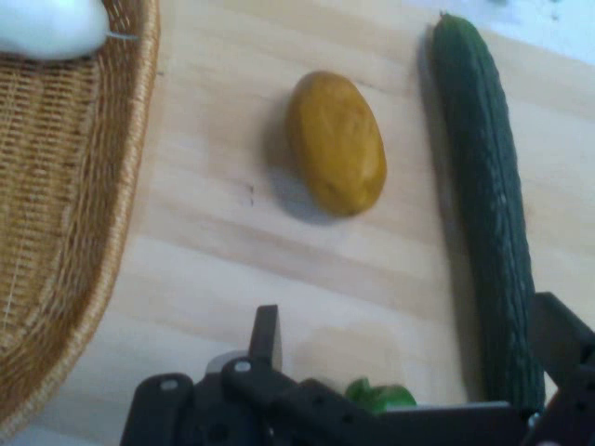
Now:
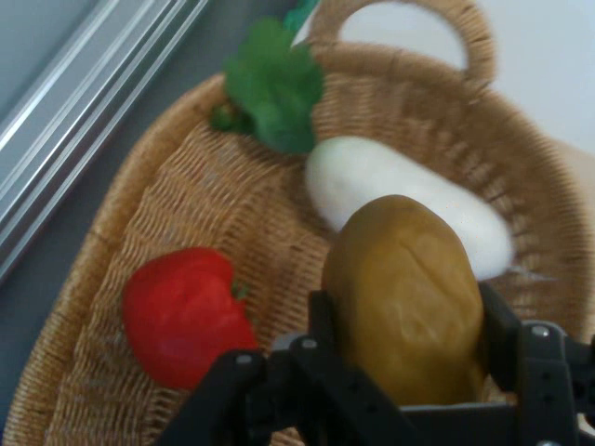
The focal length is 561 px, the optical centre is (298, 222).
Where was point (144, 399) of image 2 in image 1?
out of view
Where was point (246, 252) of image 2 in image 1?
out of view
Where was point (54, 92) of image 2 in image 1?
out of view
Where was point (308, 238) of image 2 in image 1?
out of view
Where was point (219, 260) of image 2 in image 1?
out of view
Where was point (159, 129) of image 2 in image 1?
out of view
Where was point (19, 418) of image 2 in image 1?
out of view
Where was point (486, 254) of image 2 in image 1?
[68, 19]
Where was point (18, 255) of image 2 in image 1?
out of view
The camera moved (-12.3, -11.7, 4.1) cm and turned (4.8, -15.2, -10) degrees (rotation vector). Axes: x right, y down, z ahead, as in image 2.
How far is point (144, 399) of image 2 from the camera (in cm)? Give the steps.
Same point in image 1: out of view, so can't triangulate
Estimated depth ≈ 32.7 cm
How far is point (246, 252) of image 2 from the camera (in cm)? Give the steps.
Same point in image 1: out of view, so can't triangulate
Estimated depth ≈ 35.5 cm
